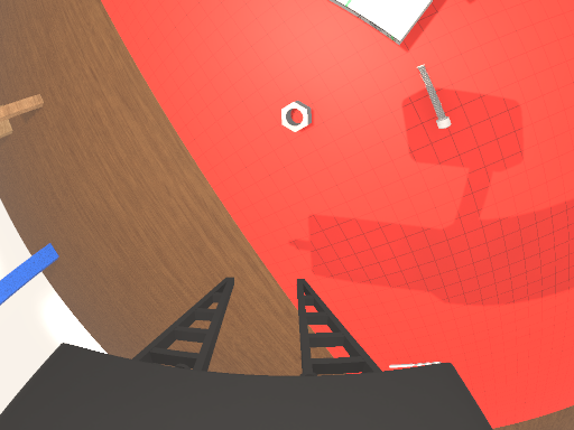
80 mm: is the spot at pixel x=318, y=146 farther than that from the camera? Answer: Yes.
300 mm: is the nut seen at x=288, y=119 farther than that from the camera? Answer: No.
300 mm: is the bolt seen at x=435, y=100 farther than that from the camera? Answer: No.
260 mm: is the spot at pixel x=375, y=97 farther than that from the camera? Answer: No.
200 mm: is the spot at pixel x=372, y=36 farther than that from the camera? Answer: No.
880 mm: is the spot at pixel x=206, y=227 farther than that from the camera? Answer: Yes.
